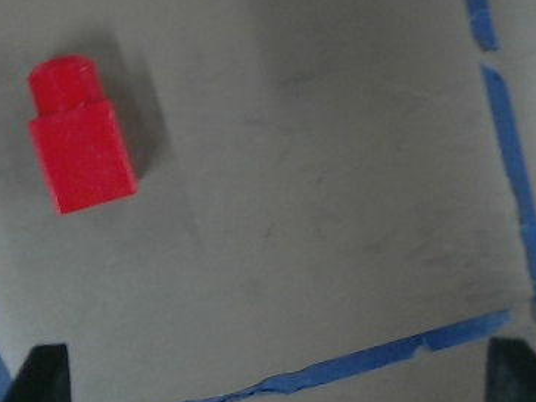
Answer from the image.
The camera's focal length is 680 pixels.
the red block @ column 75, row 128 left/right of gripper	Left
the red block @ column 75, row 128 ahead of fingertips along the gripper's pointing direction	97 millimeters
